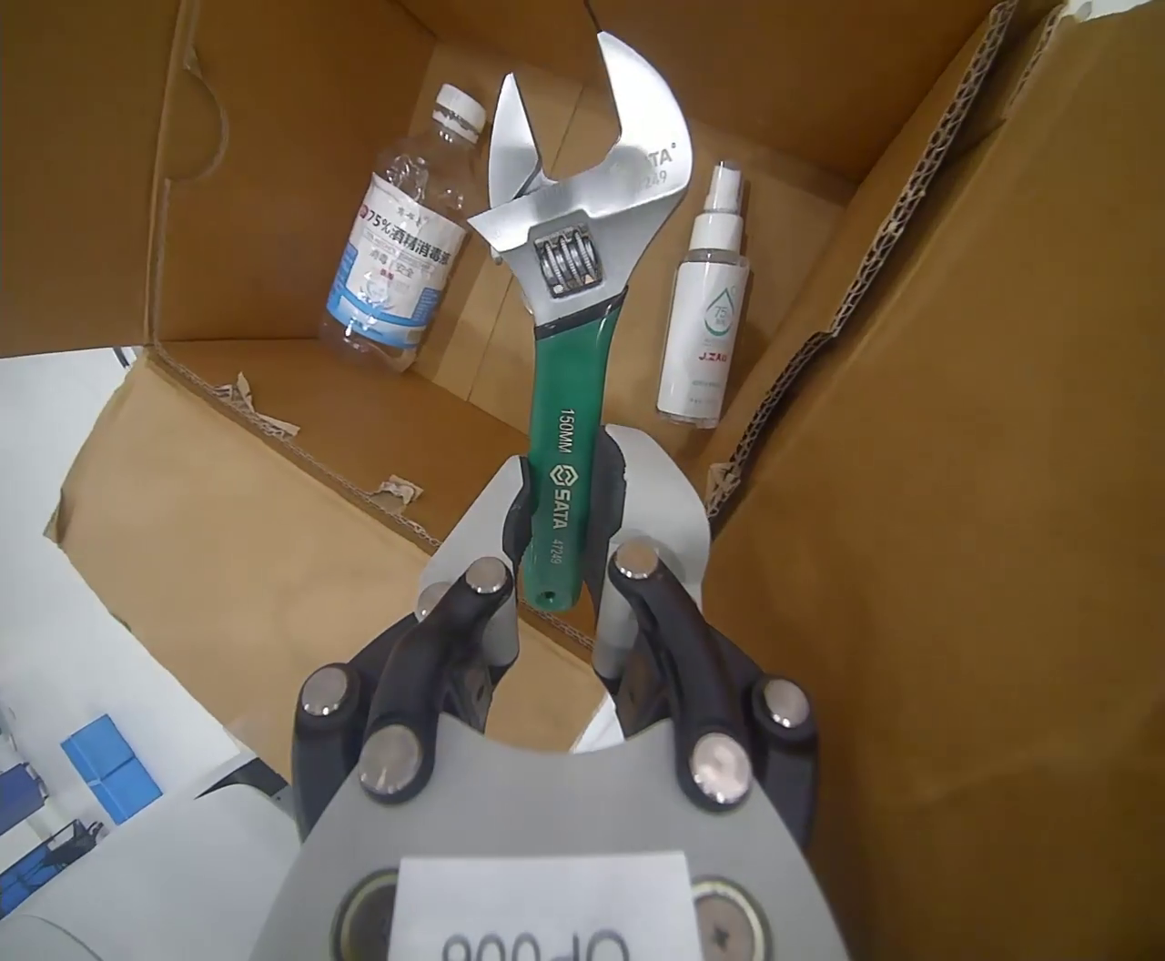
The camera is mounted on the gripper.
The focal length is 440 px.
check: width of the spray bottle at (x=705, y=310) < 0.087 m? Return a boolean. true
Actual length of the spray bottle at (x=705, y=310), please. Looks like 14.0 cm.
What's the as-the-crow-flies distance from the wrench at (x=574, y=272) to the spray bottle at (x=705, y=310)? Looks like 15.8 cm.
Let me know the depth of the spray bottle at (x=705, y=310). Estimated at 23.7 cm.
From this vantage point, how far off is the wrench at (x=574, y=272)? Maybe 10.3 cm.
